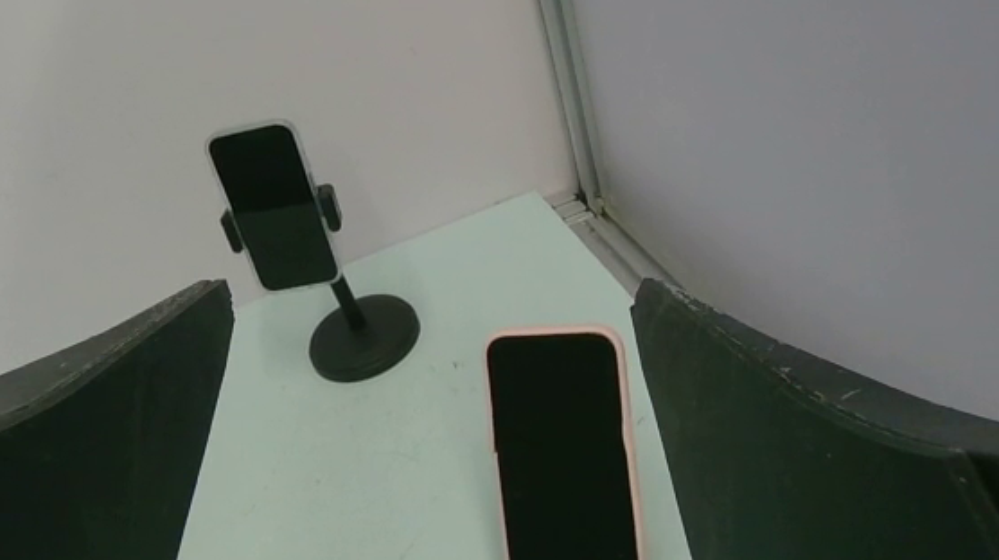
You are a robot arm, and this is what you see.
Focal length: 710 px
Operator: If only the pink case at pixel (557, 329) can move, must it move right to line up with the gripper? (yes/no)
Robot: no
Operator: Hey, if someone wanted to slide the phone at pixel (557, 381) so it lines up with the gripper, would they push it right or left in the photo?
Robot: left
